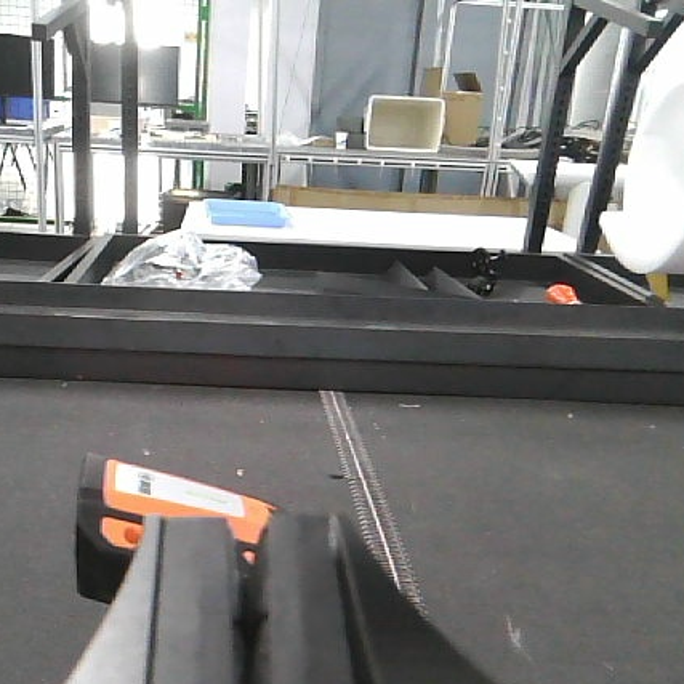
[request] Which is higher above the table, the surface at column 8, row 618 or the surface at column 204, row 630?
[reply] It's the surface at column 204, row 630.
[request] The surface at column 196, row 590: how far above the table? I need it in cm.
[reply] Its height is 28.5 cm.
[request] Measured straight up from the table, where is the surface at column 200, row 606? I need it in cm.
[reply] It's 28.4 cm up.
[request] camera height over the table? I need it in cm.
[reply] It's 34.5 cm up.
